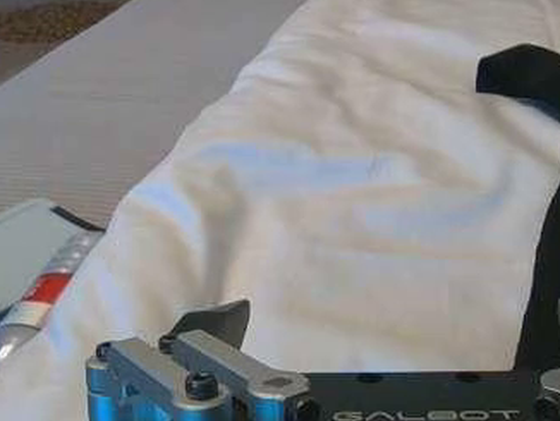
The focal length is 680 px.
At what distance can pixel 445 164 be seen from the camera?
1.472 feet

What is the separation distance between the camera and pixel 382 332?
0.340m

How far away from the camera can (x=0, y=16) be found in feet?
9.613

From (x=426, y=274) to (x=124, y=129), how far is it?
0.632 meters

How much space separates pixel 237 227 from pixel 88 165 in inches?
18.15

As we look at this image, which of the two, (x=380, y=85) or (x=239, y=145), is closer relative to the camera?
(x=239, y=145)

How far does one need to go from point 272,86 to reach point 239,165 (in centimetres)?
12.5

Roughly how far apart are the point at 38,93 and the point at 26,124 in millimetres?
109

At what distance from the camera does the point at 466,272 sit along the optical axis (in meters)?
0.369

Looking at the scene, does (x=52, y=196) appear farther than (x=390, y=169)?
Yes

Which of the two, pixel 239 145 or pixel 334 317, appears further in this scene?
pixel 239 145

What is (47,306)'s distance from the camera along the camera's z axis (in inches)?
20.68

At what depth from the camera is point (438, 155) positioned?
459 mm

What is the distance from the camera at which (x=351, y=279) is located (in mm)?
375

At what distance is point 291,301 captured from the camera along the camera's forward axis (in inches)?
14.41

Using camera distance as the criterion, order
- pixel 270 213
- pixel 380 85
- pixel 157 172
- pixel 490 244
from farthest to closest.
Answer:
pixel 380 85
pixel 157 172
pixel 270 213
pixel 490 244

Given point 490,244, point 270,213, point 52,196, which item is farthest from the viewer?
point 52,196

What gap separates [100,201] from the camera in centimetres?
76.1

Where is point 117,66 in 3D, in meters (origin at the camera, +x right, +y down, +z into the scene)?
(-0.258, -0.234, 1.118)

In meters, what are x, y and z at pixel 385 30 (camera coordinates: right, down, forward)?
(0.108, -0.185, 0.678)

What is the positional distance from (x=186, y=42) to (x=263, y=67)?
2.059 ft

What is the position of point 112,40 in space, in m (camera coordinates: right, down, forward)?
(-0.294, -0.303, 1.229)

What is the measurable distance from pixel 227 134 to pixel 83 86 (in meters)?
0.618
